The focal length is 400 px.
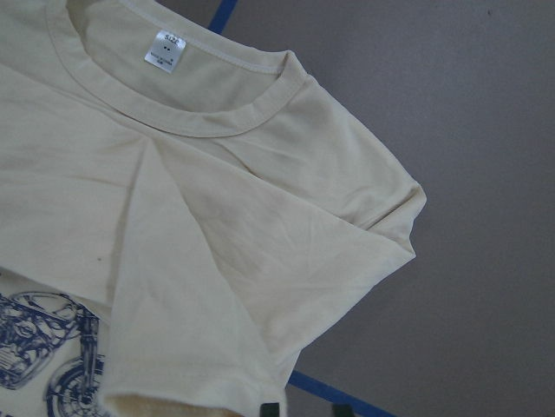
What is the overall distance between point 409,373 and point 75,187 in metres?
0.275

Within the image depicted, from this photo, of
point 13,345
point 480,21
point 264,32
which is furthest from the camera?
point 480,21

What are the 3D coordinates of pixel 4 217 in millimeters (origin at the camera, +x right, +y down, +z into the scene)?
(-183, 4, 269)

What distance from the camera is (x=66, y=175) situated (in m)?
0.275

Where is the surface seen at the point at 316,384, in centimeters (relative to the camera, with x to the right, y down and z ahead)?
(2.8, 12.5, 29.1)

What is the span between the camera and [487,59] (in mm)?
323

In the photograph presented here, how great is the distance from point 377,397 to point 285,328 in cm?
8.7

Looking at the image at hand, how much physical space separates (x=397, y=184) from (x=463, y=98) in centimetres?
8.9

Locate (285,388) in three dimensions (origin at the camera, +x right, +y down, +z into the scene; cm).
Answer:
(0.6, 12.7, 28.8)

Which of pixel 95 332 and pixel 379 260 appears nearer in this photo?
pixel 95 332

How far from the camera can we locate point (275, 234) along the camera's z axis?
0.293 meters

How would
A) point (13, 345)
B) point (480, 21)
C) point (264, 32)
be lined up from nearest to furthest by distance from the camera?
point (13, 345) → point (264, 32) → point (480, 21)

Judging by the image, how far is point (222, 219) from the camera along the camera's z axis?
0.946ft

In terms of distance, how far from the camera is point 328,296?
0.295 meters

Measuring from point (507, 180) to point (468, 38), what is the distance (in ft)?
0.385

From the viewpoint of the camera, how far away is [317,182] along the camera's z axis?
0.299m

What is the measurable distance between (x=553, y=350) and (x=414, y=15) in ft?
0.942

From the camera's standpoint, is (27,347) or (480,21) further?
(480,21)

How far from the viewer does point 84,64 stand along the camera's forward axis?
0.918ft

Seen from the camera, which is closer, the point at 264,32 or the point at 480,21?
the point at 264,32

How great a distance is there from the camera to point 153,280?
0.805 ft

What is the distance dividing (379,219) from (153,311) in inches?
6.81

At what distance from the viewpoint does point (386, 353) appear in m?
0.300
